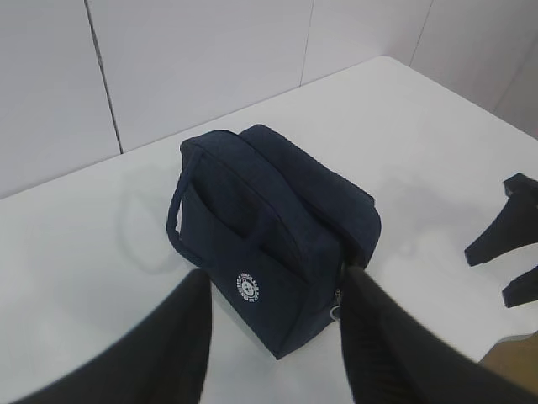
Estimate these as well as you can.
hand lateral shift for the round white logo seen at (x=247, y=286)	Left by 2.7 cm
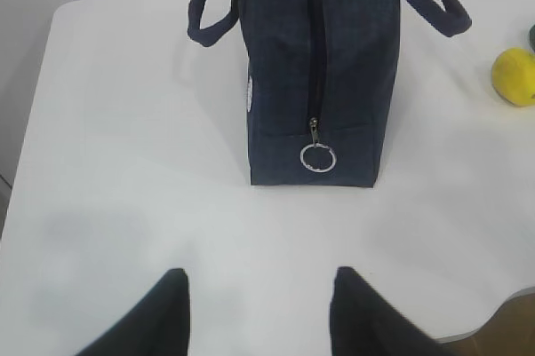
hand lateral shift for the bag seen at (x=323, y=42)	Right by 4.5 cm
